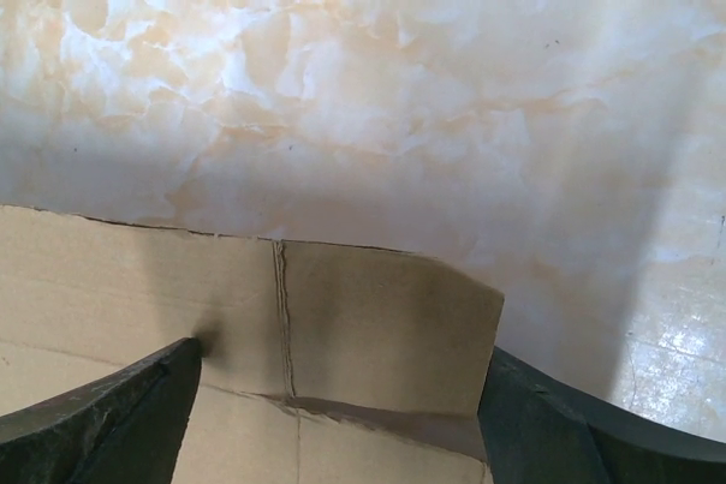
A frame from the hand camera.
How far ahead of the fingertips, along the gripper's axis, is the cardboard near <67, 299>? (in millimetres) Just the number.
20

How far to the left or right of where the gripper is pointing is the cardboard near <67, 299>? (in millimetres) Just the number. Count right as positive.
-89

